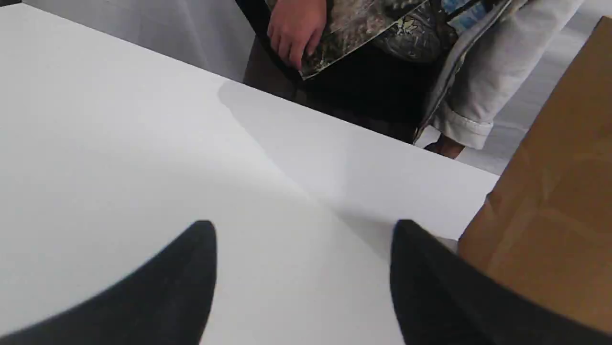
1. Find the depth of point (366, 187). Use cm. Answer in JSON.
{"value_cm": 54.1}
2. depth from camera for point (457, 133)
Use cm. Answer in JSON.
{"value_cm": 84.3}
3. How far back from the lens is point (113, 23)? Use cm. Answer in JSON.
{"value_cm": 107.0}
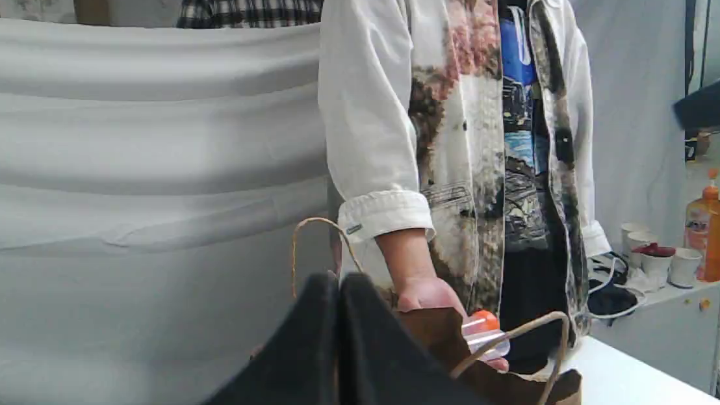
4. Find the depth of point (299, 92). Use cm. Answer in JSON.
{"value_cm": 115.0}
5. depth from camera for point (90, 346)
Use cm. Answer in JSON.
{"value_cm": 103.2}
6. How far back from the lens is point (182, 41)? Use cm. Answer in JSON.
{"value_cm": 100.1}
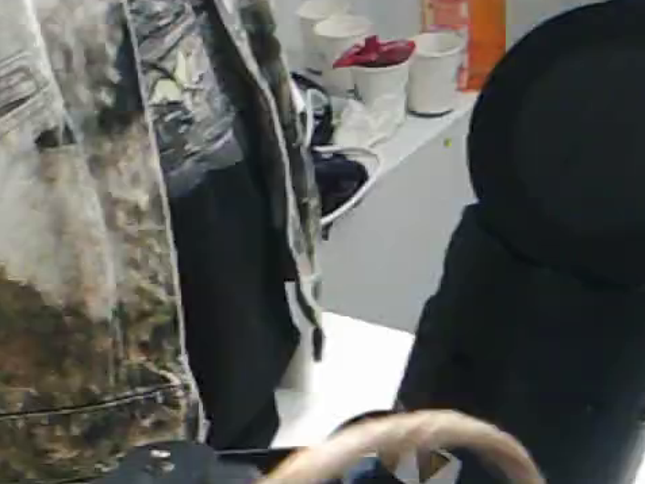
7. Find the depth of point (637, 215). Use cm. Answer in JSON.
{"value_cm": 29.1}
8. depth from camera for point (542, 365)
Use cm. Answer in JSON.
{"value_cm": 31.1}
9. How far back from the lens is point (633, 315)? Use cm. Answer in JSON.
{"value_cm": 30.6}
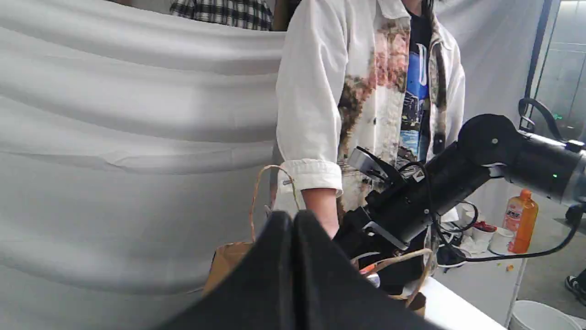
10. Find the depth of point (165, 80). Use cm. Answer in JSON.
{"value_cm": 102.5}
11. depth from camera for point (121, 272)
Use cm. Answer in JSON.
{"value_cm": 108.9}
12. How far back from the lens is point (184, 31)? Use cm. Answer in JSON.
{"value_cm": 102.1}
